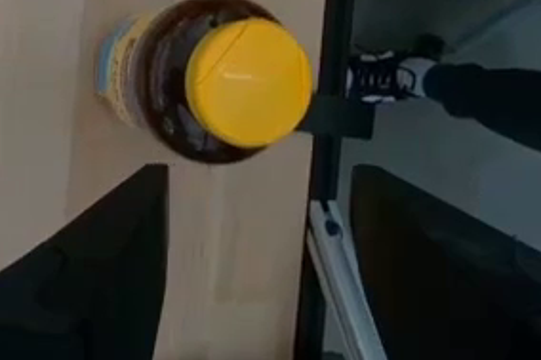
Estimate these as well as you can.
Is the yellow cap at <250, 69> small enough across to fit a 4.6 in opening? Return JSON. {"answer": true}
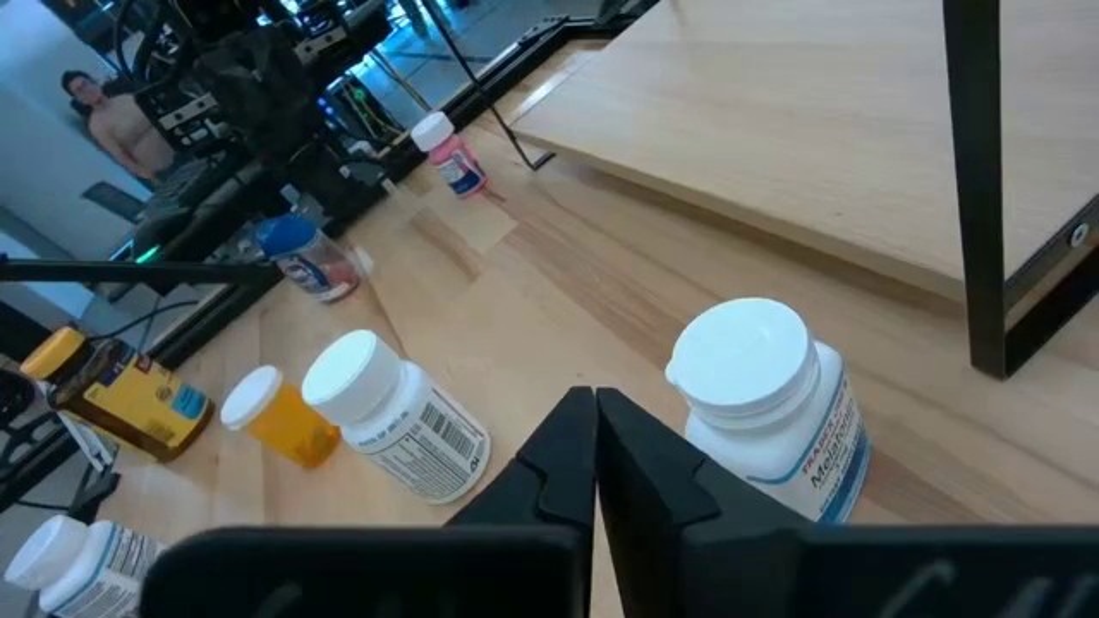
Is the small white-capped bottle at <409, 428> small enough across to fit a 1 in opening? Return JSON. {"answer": false}
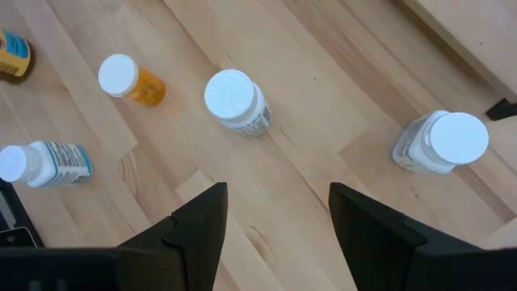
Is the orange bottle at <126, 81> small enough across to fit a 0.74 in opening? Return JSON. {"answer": false}
